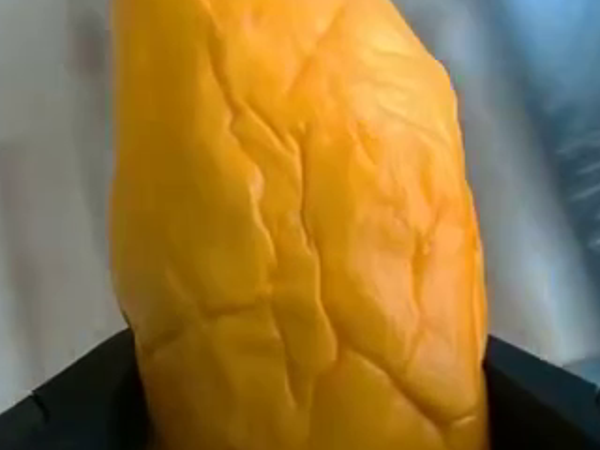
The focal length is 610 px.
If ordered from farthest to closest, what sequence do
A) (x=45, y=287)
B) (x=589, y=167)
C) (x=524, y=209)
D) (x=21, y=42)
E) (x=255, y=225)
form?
(x=524, y=209) → (x=21, y=42) → (x=45, y=287) → (x=589, y=167) → (x=255, y=225)

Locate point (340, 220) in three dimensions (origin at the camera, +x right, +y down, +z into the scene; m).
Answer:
(0.005, -0.001, 0.075)

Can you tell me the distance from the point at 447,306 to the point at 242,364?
26mm

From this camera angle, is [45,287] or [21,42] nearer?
[45,287]

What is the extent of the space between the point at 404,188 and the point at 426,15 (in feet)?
1.094

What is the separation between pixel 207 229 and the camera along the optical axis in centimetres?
7.4

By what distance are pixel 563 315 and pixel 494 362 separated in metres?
0.297

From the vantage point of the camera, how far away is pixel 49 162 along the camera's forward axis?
28.0 centimetres

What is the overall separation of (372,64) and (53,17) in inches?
10.57

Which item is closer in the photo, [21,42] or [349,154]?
[349,154]

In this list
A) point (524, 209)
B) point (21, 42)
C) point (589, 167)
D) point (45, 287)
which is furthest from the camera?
point (524, 209)

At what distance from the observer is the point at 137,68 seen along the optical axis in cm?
8.3

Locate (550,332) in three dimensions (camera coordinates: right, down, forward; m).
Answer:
(0.138, 0.060, 0.349)

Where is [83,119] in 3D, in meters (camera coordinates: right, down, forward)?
(-0.105, -0.051, 0.292)

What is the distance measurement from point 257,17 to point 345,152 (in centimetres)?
2.2

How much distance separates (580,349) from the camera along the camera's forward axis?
352 mm

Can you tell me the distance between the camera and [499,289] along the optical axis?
1.133 ft

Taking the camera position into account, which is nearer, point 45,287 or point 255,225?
point 255,225

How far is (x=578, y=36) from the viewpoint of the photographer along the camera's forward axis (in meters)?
0.222

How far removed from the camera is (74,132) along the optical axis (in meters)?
0.288

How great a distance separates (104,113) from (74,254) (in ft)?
0.236

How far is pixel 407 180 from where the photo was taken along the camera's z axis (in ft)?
0.259

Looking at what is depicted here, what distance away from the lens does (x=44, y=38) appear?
11.65 inches
